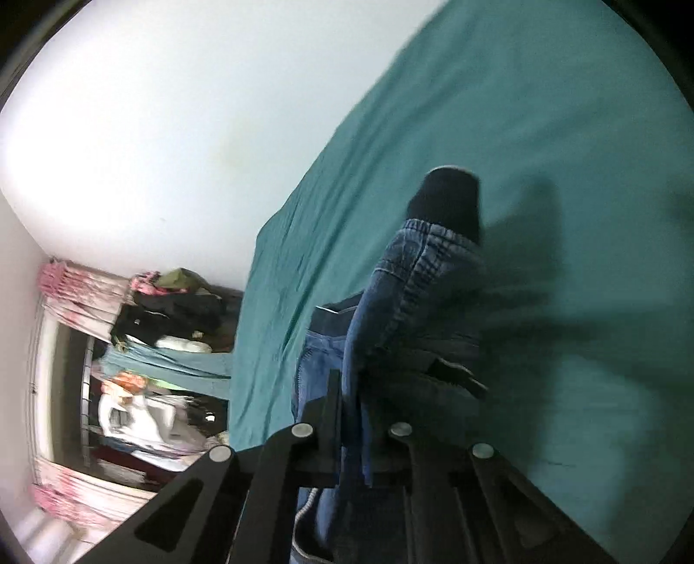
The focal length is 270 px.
> how far away is the spot at (155,369) from the camera in this shot
Give it in centimetres. Roughly is fine. Reply in plain English.
Measured from the camera, the spot at (155,369) is 156 centimetres away.
> Of the spot at (149,417) and the spot at (297,456), which sits deeper in the scene? Reply in plain English.
Of the two, the spot at (149,417) and the spot at (297,456), the farther is the spot at (149,417).
> So how far away from us is the spot at (147,398) in this picture (centimetres)? Roughly is fine. Reply in plain English.
The spot at (147,398) has a depth from the camera of 149 centimetres.
> depth of the spot at (274,519)
Give it in centimetres. Roughly is fine. Reply in plain English.
The z-distance from the camera to the spot at (274,519) is 4 centimetres.
> What is the depth value of the spot at (391,427) (centimetres)? Roughly is fine. Reply in plain English.
From the viewpoint of this photo, the spot at (391,427) is 8 centimetres away.
> Camera distance of the spot at (389,432) (centimetres)? Roughly is fine. Reply in plain English.
The camera sees the spot at (389,432) at a depth of 8 centimetres.
